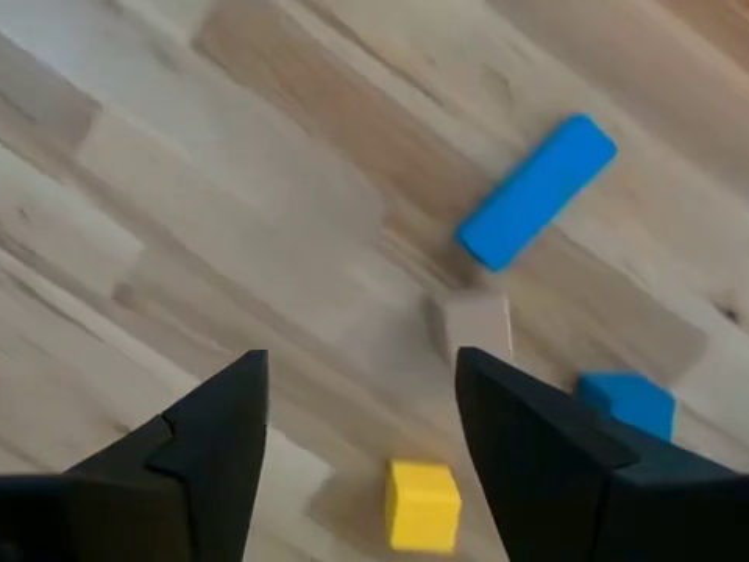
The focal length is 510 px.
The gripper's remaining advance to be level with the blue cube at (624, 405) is 9.6 centimeters.
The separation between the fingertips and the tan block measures 12.7 centimeters.
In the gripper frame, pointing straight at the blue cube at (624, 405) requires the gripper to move down.
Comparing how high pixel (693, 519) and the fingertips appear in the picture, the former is lower.
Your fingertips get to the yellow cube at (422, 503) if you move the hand 3.7 centimeters right, 12.4 centimeters down and 8.8 centimeters forward.
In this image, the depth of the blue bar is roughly 22.5 centimeters.
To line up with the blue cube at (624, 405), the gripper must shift right.
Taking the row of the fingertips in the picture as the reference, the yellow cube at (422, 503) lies below it.
